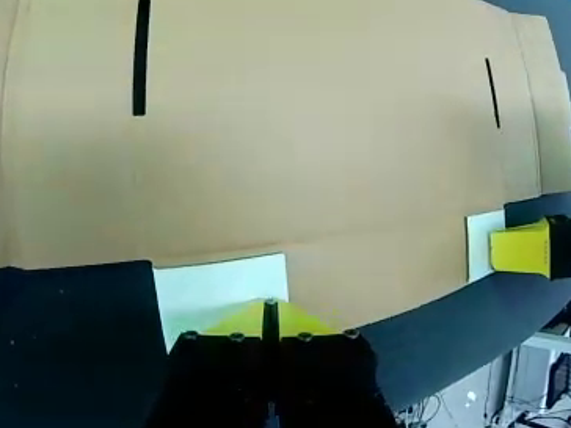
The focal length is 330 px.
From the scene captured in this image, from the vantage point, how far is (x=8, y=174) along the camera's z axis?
0.08 m

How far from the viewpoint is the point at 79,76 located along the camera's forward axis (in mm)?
89

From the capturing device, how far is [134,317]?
9.5cm

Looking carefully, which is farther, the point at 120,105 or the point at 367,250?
the point at 367,250

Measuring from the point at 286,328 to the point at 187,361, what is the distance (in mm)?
30

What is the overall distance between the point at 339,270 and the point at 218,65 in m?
0.09

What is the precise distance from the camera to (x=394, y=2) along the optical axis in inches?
5.56

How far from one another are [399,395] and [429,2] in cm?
21.3

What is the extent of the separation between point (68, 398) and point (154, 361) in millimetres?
38

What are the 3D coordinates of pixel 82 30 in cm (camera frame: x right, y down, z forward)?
(-7.3, -6.4, 8.8)

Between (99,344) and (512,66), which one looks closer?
(99,344)

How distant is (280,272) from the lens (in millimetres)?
113

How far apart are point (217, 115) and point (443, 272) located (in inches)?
4.70

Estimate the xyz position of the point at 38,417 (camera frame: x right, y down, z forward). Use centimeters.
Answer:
(-8.8, 7.9, 7.8)

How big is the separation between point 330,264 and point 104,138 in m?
0.09

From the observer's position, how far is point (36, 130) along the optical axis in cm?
8.4

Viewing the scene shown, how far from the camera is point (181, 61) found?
0.335 feet

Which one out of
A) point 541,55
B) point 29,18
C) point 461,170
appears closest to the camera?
point 29,18

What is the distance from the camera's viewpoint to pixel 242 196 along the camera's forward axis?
0.11m

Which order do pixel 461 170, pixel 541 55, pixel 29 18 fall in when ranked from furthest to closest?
pixel 541 55
pixel 461 170
pixel 29 18

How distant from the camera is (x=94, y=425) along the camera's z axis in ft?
0.28

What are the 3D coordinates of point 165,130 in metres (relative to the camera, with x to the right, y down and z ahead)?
(-0.039, -0.027, 0.100)

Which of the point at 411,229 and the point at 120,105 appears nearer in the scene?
the point at 120,105
